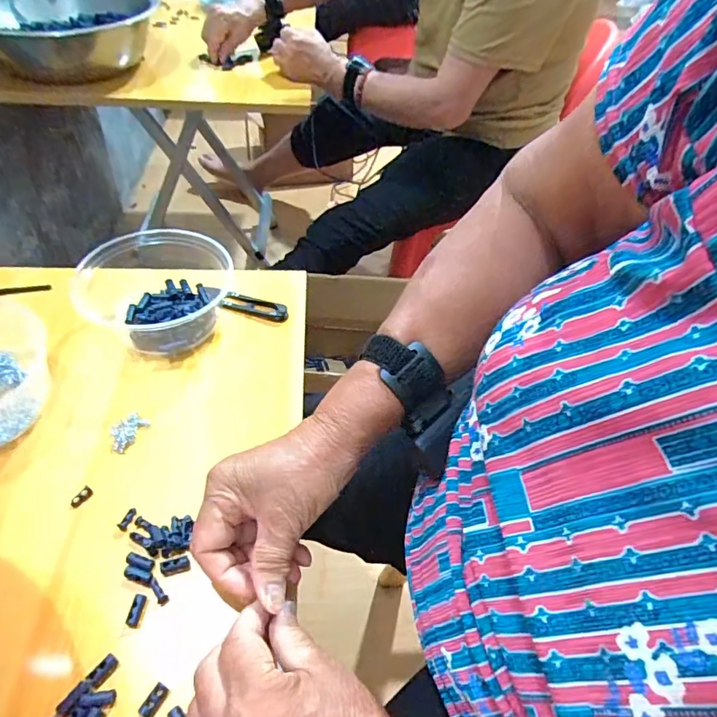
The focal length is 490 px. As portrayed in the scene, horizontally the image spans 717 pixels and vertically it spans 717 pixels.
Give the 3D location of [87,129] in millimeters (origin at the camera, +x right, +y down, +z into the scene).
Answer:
(-687, -572, 1266)

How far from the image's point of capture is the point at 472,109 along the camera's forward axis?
88.7cm

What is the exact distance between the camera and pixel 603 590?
0.179 m

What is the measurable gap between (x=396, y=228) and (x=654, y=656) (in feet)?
3.081

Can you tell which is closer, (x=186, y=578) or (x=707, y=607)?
(x=707, y=607)

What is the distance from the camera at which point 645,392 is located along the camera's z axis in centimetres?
17.1

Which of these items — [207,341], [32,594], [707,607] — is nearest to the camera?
[707,607]

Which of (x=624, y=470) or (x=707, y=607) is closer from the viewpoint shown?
(x=707, y=607)

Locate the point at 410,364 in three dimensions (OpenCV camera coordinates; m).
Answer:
(0.033, 0.005, 0.313)

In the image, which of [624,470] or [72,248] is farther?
[72,248]

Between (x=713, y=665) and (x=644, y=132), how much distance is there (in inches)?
8.11

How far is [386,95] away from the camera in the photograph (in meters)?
0.877

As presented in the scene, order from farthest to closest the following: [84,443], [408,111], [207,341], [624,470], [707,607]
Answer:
[408,111] > [207,341] > [84,443] > [624,470] > [707,607]

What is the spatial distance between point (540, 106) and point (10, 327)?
36.03 inches

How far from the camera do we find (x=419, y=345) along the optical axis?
318 mm

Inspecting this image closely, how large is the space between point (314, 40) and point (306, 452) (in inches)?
31.20

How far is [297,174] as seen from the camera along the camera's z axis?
1.505 metres

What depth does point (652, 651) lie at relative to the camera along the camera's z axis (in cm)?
16.0

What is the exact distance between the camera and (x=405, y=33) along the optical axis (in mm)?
1788

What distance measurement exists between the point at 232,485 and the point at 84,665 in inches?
5.49

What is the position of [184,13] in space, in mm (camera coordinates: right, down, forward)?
(-365, -716, 1077)

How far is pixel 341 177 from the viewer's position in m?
1.587

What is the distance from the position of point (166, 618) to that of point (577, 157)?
361mm
